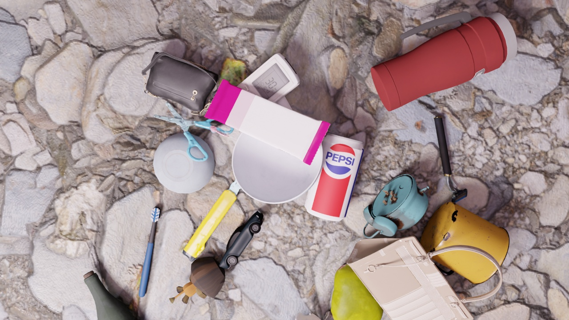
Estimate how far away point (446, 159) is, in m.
0.667
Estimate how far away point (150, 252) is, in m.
0.715
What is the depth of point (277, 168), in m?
0.617
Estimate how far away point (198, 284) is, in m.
0.668
